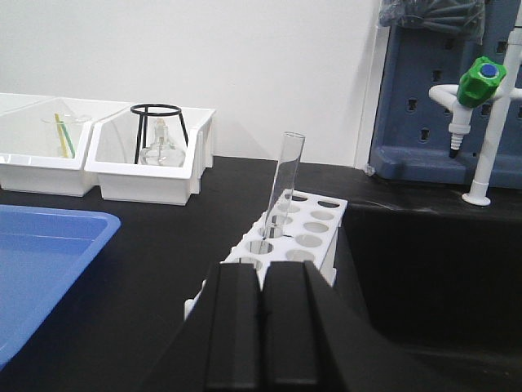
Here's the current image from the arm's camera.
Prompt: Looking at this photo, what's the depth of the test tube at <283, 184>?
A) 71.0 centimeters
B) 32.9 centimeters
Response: B

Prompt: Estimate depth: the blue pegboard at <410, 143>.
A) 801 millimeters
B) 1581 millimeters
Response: A

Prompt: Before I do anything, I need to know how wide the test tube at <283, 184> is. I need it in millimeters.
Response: 17 millimeters.

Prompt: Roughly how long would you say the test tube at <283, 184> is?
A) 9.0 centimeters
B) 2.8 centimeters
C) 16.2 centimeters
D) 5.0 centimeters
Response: A

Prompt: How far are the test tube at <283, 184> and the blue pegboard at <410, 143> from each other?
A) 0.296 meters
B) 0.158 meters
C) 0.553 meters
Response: C

